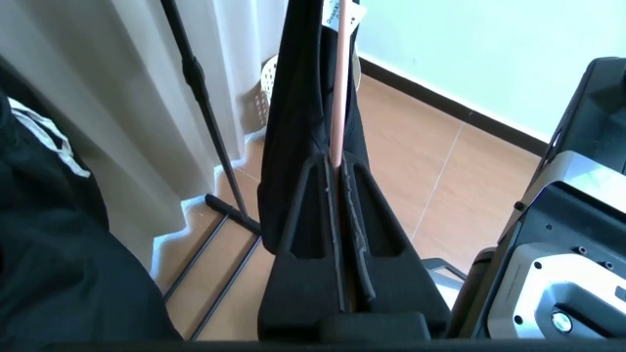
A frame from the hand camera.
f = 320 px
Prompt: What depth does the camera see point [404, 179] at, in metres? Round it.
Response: Looks like 1.4 m.

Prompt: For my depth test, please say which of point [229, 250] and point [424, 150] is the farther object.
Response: The more distant is point [424, 150].

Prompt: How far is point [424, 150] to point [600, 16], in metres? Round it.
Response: Estimated: 0.7 m.

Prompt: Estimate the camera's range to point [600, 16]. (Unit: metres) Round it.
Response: Its depth is about 1.0 m.

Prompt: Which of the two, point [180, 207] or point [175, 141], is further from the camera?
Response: I think point [180, 207].

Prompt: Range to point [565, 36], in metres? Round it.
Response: It's roughly 1.1 m from the lens.

